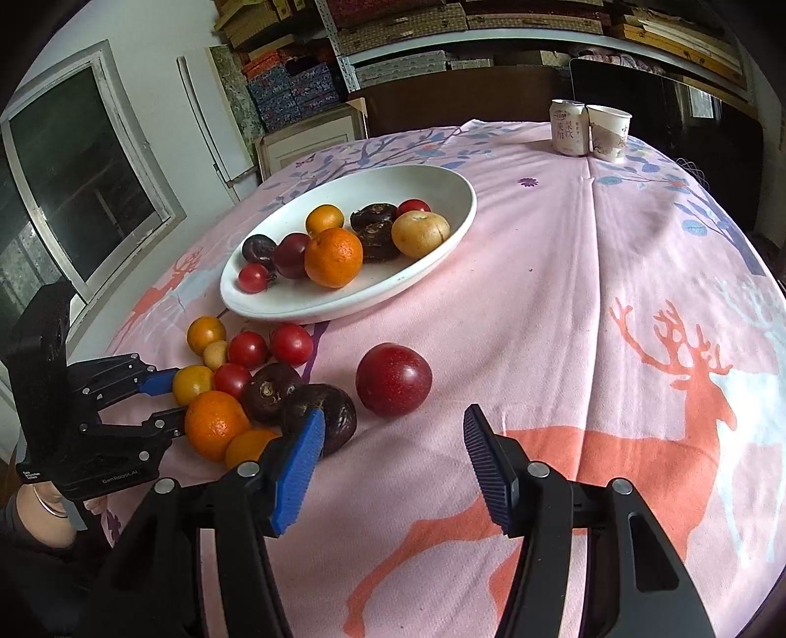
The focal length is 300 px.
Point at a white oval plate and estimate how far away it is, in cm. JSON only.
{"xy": [442, 197], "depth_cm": 27.4}
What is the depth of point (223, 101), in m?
1.02
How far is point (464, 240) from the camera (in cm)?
25.1
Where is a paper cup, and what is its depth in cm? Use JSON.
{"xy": [608, 133], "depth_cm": 28.2}
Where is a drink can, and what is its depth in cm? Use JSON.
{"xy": [569, 126], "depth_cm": 31.6}
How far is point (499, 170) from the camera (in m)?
0.34
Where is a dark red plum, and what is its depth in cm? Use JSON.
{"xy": [393, 379], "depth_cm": 13.9}
